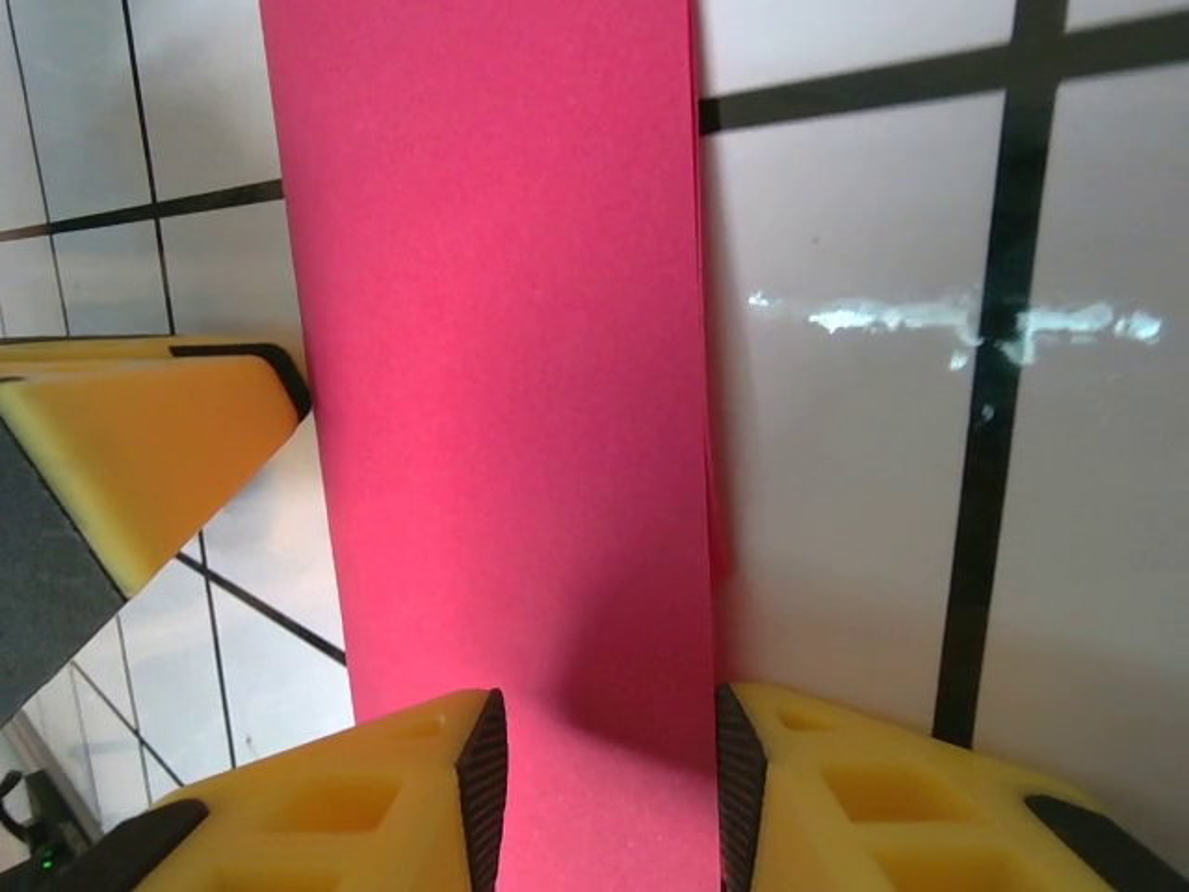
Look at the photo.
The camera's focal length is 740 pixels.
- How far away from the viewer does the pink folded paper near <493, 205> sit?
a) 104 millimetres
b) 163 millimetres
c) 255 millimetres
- a)
